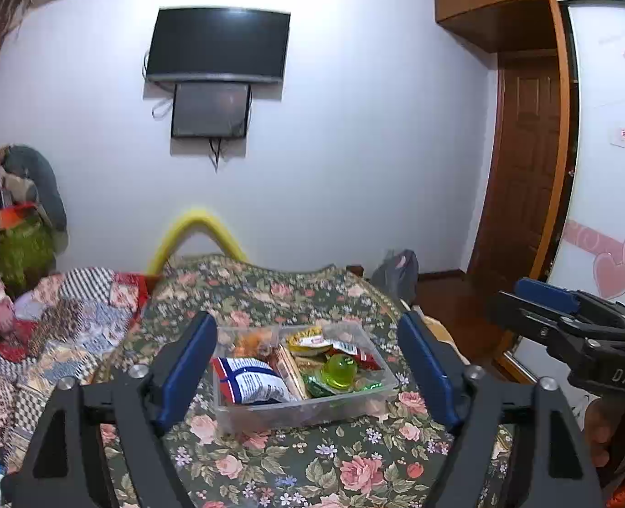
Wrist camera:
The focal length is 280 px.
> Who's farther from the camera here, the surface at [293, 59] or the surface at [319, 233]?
surface at [319, 233]
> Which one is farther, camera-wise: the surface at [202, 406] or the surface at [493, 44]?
surface at [493, 44]
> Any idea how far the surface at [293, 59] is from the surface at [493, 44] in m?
1.60
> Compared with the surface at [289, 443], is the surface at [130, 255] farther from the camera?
yes
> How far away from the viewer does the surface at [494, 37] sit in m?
1.22
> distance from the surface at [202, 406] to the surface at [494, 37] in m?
2.46
